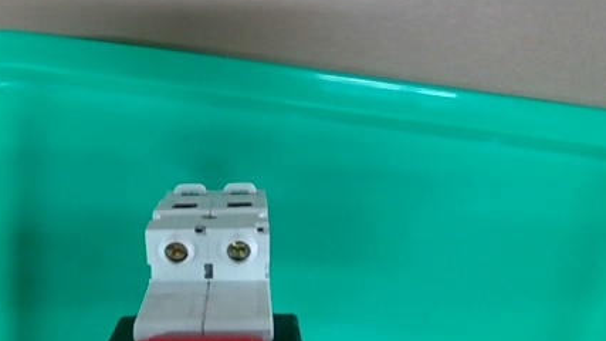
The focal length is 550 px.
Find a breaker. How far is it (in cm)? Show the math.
Position in the image: (203, 333)
Edge pixels: (133, 328), (272, 323)
Size in the image = √((272 − 133)² + (328 − 323)²) = 139 px
Physical size ≈ 3.5 cm
Distance from the camera = focal length × physical size / size in the image = 550 × 3.5 / 139 = 13.8 cm
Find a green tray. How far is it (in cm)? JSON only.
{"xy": [481, 249], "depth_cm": 24.9}
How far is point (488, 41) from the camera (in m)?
0.228
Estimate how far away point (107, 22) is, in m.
0.233
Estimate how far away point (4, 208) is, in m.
0.254
